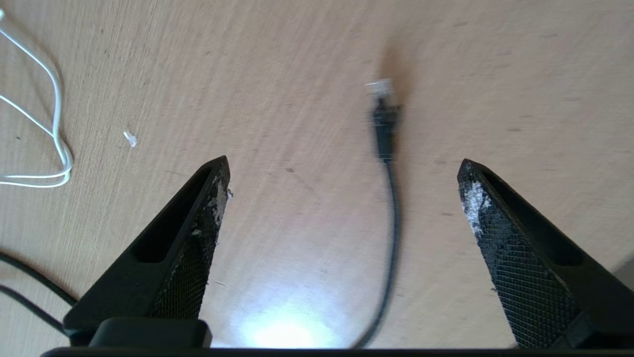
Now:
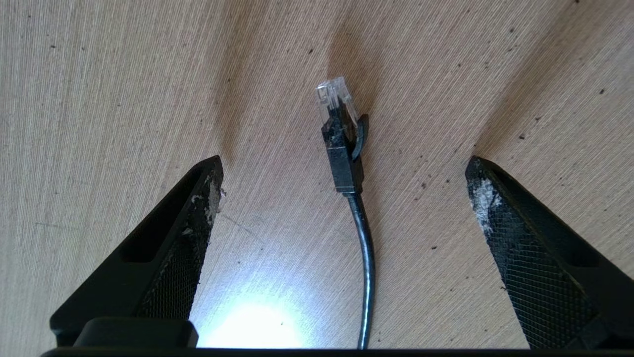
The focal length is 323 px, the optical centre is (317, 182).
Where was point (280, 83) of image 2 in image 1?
[347, 81]
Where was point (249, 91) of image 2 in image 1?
[326, 86]
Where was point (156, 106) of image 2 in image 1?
[263, 92]
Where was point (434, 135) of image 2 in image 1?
[452, 124]
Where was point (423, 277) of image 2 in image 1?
[440, 242]
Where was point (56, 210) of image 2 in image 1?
[181, 162]
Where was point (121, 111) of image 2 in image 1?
[239, 95]
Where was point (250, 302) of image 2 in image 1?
[304, 249]
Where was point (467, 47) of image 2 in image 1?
[476, 63]
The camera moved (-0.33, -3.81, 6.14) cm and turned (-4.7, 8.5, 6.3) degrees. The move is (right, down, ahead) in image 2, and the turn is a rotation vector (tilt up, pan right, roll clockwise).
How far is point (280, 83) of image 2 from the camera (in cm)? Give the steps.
Match in image 1: (347, 81)
Lens distortion: small
Without the rotation = (347, 81) rotated by (4.7, -8.5, -6.3) degrees = (286, 51)
Shift in y = 51 - 83 = -32 px
Pixels from centre = 51 - 182 = -131 px
Depth = (focal length · move down - pixels from centre · move ahead) / shift = (323 · (-3.81) - (-131) · 6.14) / (-32) = (-1230.63 - (-804.34)) / (-32) = -426.29 / (-32) = 13.3 cm
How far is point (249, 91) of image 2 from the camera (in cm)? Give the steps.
Match in image 1: (326, 86)
Lens distortion: small
Without the rotation = (326, 86) rotated by (4.7, -8.5, -6.3) degrees = (265, 58)
Shift in y = 58 - 91 = -33 px
Pixels from centre = 58 - 182 = -124 px
Depth = (focal length · move down - pixels from centre · move ahead) / shift = (323 · (-3.81) - (-124) · 6.14) / (-33) = (-1230.63 - (-761.36)) / (-33) = -469.27 / (-33) = 14.2 cm
